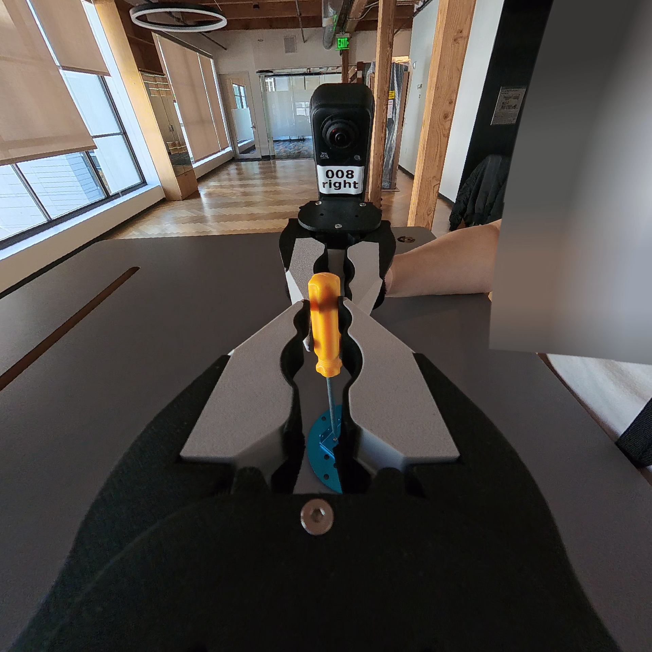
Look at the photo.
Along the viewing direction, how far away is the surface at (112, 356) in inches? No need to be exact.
Approx. 13 in
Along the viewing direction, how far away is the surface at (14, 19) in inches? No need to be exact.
Approx. 119 in
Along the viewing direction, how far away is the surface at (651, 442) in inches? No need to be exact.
Approx. 8 in
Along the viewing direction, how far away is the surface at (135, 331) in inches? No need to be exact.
Approx. 14 in
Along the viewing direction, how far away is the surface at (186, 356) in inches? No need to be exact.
Approx. 13 in
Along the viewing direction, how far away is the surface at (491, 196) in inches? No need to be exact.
Approx. 96 in
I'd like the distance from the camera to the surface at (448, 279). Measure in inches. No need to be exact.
Approx. 14 in
